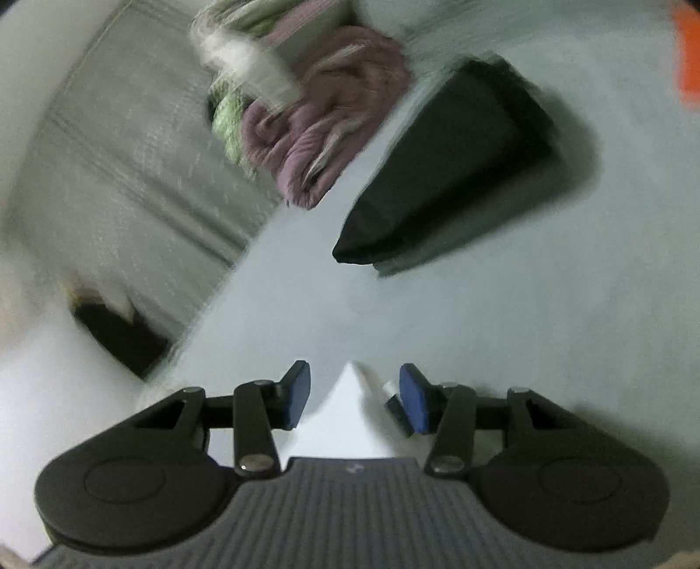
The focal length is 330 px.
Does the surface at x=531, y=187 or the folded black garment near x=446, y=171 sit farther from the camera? The folded black garment near x=446, y=171
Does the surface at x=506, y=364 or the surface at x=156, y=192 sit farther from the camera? The surface at x=156, y=192
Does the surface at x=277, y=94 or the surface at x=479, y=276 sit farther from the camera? The surface at x=277, y=94
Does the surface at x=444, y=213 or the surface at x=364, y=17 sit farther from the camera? The surface at x=364, y=17
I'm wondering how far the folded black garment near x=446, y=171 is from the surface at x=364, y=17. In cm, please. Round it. 74 centimeters
